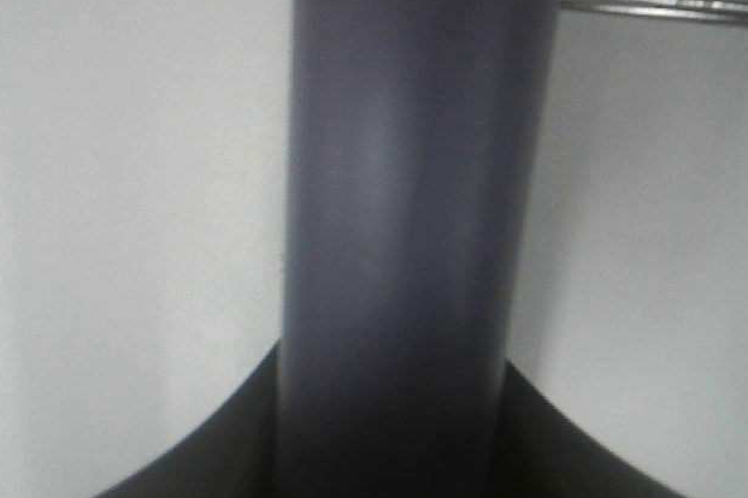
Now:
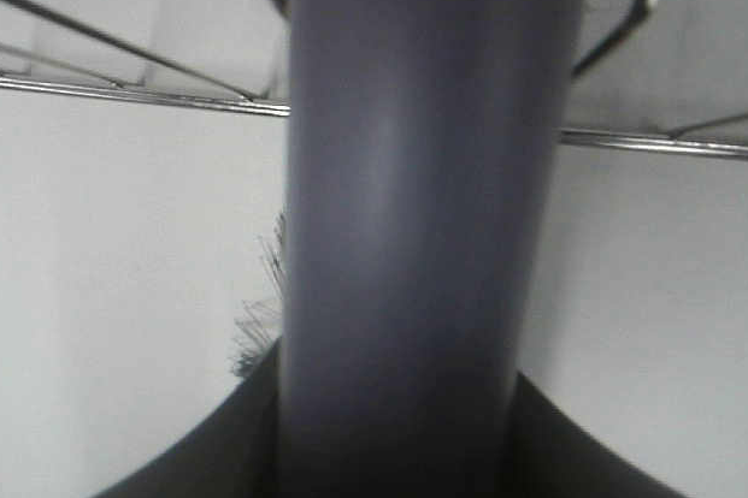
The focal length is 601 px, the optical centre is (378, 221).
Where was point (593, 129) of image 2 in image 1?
out of view
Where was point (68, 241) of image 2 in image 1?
[18, 119]
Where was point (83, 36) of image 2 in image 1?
out of view
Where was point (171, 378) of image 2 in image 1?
[139, 267]
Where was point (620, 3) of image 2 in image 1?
out of view
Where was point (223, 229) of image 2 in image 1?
[190, 104]
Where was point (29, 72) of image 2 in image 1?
out of view
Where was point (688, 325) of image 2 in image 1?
[678, 200]
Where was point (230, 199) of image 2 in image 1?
[197, 70]
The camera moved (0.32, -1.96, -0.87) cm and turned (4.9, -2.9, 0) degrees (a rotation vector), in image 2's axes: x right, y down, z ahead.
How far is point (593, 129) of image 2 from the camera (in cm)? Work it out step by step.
Same point in image 1: out of view, so can't triangulate
Depth ≈ 15.5 cm
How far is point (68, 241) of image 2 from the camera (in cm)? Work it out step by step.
Same point in image 1: (18, 119)
Lens distortion: small
With the camera's turn undone = (18, 119) rotated by (-4.9, 2.9, 0) degrees = (62, 173)
Parallax in y = 173 - 241 = -68 px
Pixels from centre = 173 - 221 = -48 px
Depth = (focal length * move down - pixels from centre * move ahead) / parallax = (601 * (-1.96) - (-48) * (-0.87)) / (-68) = (-1177.96 - 41.76) / (-68) = -1219.72 / (-68) = 17.9 cm
